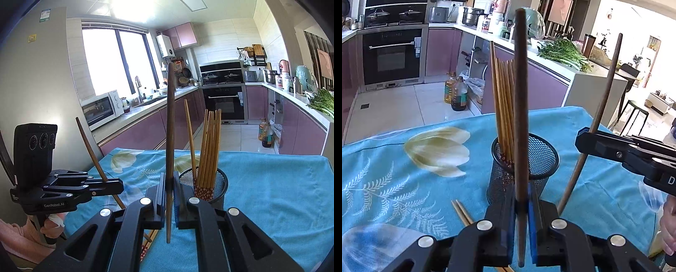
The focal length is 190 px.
The distance between the lens and the surface at column 569, row 82 is 82 cm.
Depth comparison of the surface at column 485, row 155 and the oven at column 391, row 59: the farther is the oven at column 391, row 59.
From the camera's viewpoint, the farther of the surface at column 587, row 137 and the surface at column 466, row 17 is the surface at column 466, row 17.
From the viewpoint of this photo, the surface at column 544, row 231 is 8 cm away.
From the viewpoint of this photo, the surface at column 633, row 102 is 210 cm away.
The depth of the surface at column 619, row 120 is 276 cm.
